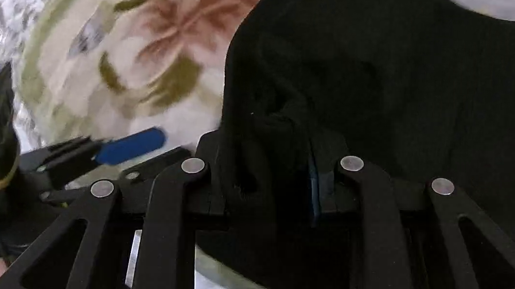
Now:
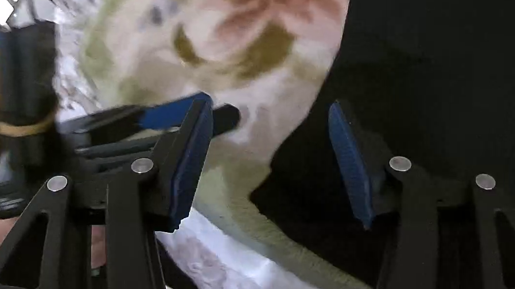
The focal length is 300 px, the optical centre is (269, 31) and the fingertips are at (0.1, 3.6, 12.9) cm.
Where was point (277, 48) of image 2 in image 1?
[187, 77]
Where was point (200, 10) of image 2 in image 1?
[123, 38]
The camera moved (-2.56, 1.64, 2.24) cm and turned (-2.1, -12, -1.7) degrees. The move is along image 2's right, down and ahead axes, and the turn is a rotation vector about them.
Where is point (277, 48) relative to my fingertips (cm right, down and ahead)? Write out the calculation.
Match in image 1: (187, 77)
Lens distortion: too large to triangulate
Estimated depth: about 24.6 cm
Right of the camera = (x - centre x) * depth / focal length = (277 - 269) * 24.6 / 300 = 0.7 cm
Down from the camera = (y - centre y) * depth / focal length = (48 - 31) * 24.6 / 300 = 1.4 cm
Offset = (right, down, depth) - fingertips = (0.7, 1.4, 24.6) - (0.1, 3.6, 12.9) = (0.6, -2.2, 11.7) cm
Would closing now pinch that exact spot? no
